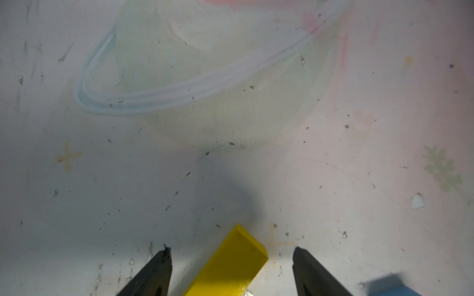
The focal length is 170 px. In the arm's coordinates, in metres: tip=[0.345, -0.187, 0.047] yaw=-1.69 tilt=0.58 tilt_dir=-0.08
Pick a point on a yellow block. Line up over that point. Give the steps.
Yellow block: at (224, 278)
Spot straight below the gripper: (233, 235)
Gap right in the picture ≈ -0.006 m
Gap up in the picture ≈ -0.027 m
Picture right, in the arm's axes = (cos(yaw), sin(yaw)) = (cos(-1.69), sin(-1.69)) = (-0.119, -0.993)
Picture up, in the arm's axes = (-sin(yaw), cos(yaw)) = (0.993, -0.119)
Move = gap right · picture right + gap up · picture up = -0.006 · (-0.119, -0.993) + (-0.027) · (0.993, -0.119) = (-0.026, 0.009) m
Goal = tip + move = (0.345, -0.187) + (-0.026, 0.009) = (0.319, -0.178) m
Distance to move = √((-0.026)² + 0.009²) = 0.028 m
Lined up to begin with (within 0.02 m)? 0.028 ≥ 0.02, so no
